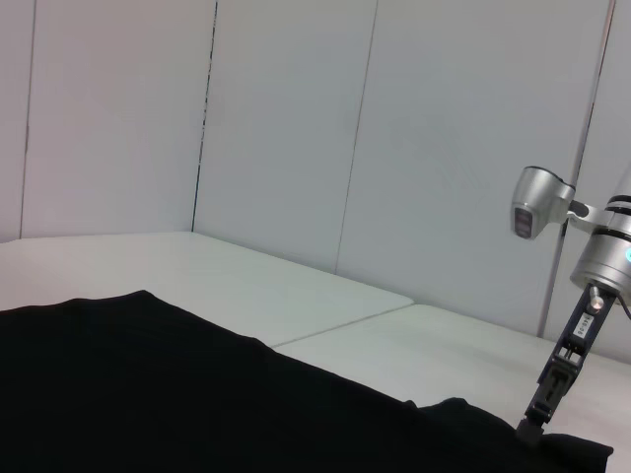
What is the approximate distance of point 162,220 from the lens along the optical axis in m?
1.258

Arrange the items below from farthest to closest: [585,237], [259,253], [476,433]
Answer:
1. [259,253]
2. [585,237]
3. [476,433]

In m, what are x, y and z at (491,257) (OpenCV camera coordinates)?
(0.295, 0.028, 0.972)

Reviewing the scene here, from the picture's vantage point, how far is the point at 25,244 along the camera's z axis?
39.19 inches

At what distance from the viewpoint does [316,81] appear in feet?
3.697

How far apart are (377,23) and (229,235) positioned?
0.515 m

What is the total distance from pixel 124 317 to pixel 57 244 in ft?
1.259

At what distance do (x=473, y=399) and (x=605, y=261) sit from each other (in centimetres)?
20.9

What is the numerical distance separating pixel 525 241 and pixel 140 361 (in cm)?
61.8

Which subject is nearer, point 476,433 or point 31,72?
point 476,433

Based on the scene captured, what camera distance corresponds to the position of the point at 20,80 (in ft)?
3.193

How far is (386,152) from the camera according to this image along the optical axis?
41.77 inches

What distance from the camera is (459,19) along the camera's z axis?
97.5 centimetres

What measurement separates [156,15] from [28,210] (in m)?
0.433

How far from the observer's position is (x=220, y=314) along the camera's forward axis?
2.628 feet

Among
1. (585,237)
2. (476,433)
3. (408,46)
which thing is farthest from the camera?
(408,46)

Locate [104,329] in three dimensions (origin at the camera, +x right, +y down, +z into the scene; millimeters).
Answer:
(-227, 100, 672)

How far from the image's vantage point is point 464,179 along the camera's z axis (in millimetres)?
987

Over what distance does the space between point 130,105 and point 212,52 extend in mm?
224

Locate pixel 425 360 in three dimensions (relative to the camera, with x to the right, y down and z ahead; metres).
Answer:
(0.145, 0.149, 0.748)

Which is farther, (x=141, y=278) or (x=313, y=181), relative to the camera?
(x=313, y=181)

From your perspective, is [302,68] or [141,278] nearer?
[141,278]

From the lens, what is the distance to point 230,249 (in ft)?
3.922
